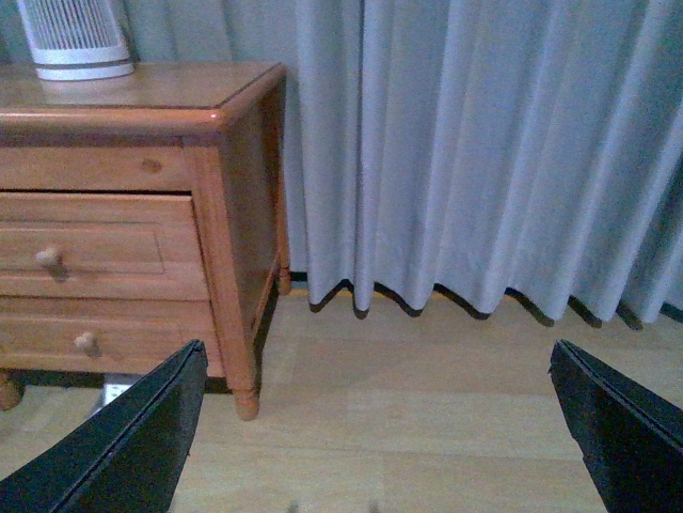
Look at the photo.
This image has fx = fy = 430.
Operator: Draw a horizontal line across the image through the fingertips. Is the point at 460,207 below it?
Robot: no
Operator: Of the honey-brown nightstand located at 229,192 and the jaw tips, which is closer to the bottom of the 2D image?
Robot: the jaw tips
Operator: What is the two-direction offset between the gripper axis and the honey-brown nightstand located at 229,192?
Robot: 14 centimeters to the left; 11 centimeters down
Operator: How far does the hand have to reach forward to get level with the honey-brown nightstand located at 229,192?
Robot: 38 centimeters
